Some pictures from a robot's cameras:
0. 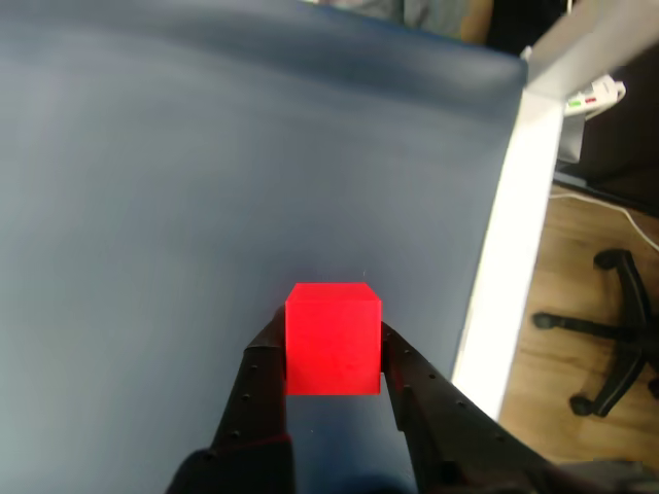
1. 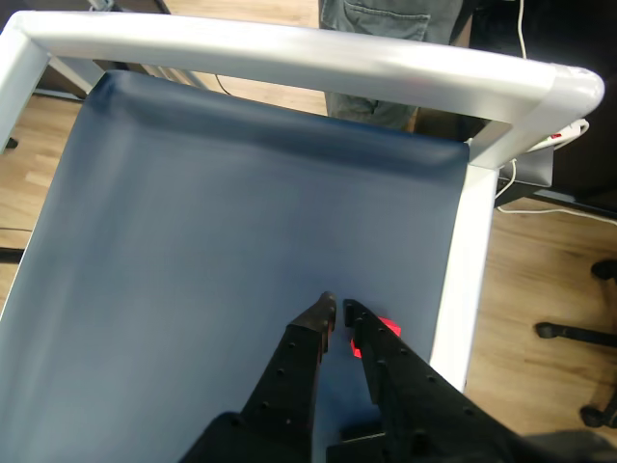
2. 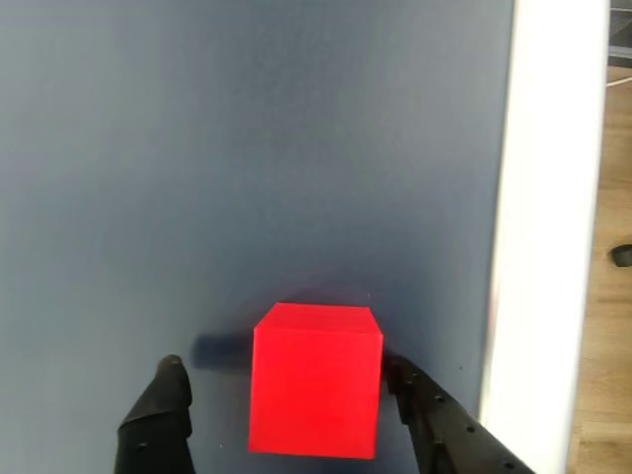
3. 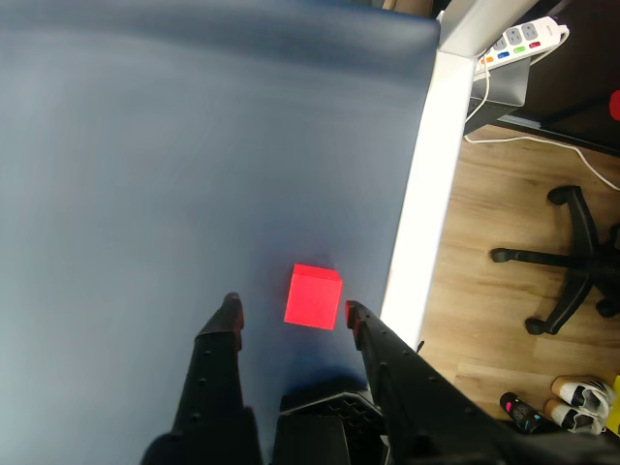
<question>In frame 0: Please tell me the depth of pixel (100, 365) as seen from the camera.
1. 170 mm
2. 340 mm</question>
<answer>1. 170 mm</answer>
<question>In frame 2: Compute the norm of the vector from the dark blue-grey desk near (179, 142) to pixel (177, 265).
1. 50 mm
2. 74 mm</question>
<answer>1. 50 mm</answer>
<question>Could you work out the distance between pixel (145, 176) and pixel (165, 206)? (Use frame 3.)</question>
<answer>30 mm.</answer>
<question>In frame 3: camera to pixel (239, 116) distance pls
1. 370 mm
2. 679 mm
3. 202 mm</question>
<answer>3. 202 mm</answer>
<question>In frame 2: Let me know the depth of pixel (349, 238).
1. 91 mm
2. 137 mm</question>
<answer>2. 137 mm</answer>
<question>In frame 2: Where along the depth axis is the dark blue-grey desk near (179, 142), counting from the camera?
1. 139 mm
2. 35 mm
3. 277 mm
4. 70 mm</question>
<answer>1. 139 mm</answer>
